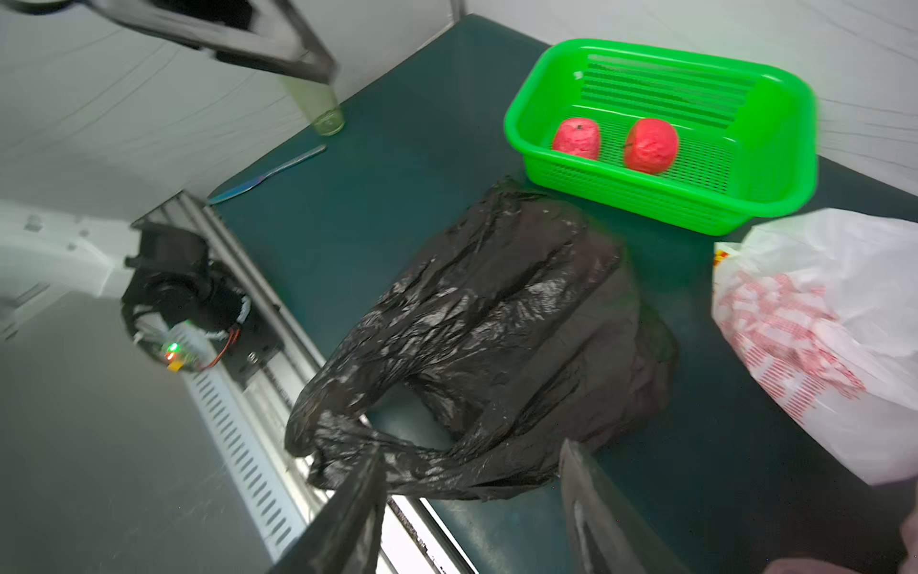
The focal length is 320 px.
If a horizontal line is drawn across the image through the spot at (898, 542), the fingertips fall above it.
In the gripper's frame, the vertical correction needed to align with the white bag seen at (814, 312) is 0.08 m down.
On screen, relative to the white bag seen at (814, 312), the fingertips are lower.
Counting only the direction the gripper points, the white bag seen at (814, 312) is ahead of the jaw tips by 0.21 m.
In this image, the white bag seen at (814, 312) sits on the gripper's right.
